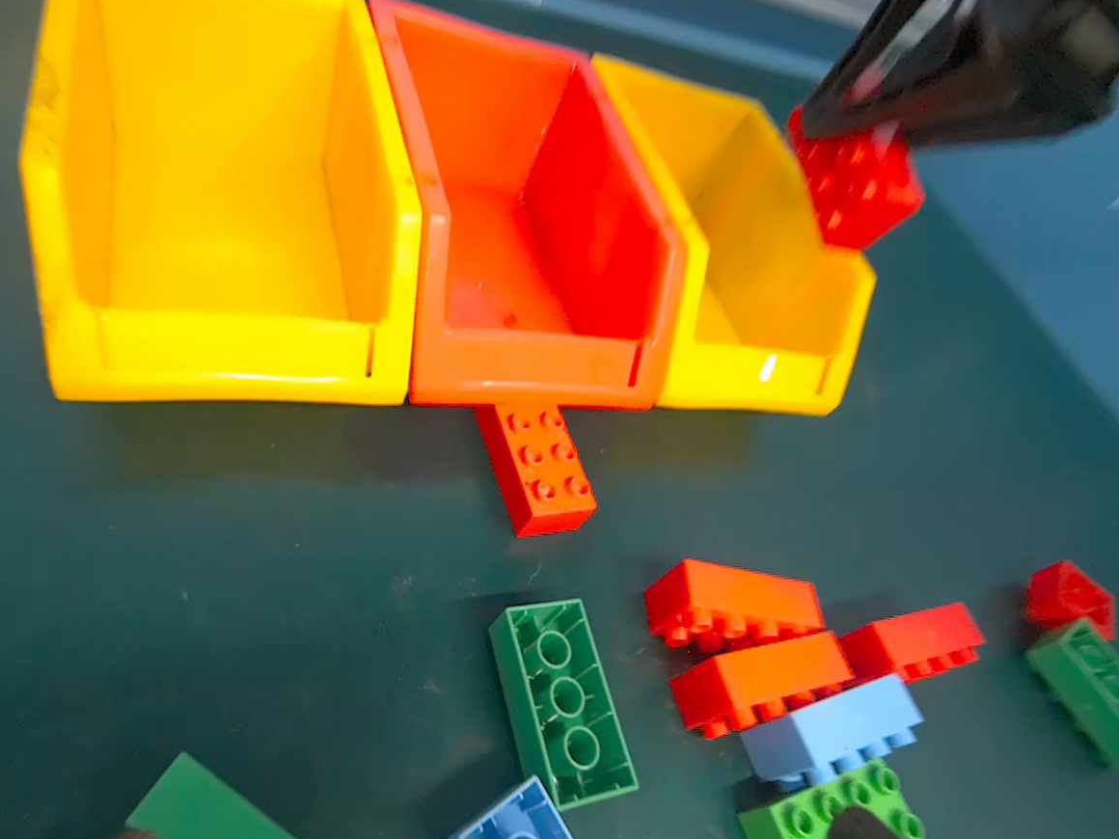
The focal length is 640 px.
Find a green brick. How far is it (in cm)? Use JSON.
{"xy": [562, 712], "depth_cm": 22.0}
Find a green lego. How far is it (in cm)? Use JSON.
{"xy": [1115, 712], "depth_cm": 31.5}
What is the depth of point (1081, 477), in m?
0.462
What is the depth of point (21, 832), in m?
0.173
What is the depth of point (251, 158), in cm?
32.4
